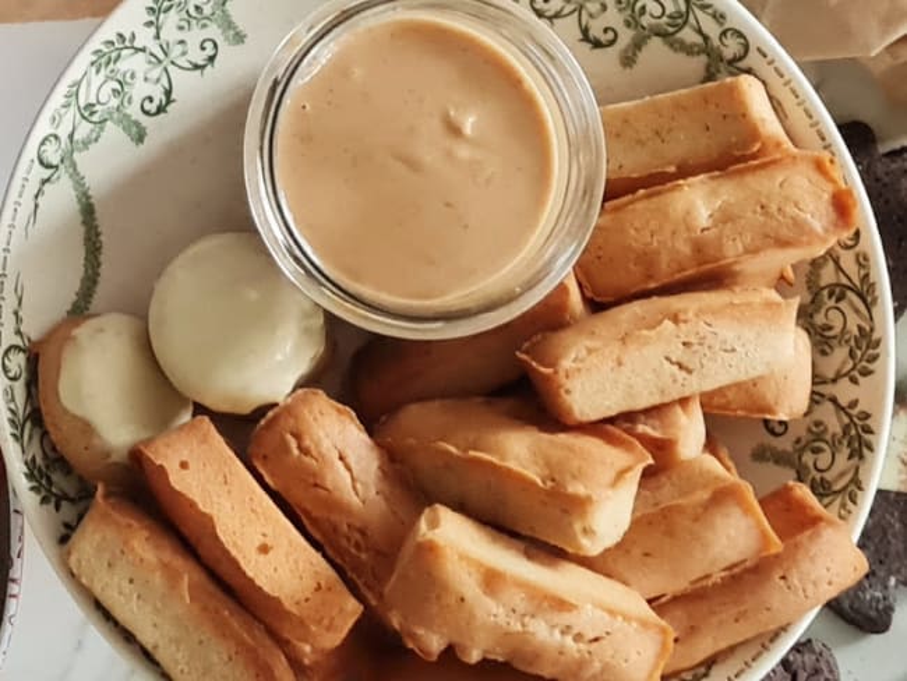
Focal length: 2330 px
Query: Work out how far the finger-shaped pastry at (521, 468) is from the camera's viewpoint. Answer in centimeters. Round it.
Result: I'd estimate 64 cm.
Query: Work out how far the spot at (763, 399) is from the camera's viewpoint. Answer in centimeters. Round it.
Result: I'd estimate 67 cm.
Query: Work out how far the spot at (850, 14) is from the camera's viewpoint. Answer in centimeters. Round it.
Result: I'd estimate 73 cm.
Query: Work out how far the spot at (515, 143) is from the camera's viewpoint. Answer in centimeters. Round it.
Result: I'd estimate 65 cm.
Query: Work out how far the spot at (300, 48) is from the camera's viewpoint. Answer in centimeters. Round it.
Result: I'd estimate 65 cm.
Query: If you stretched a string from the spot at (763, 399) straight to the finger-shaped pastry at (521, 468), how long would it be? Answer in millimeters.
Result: About 82 mm, straight-line.
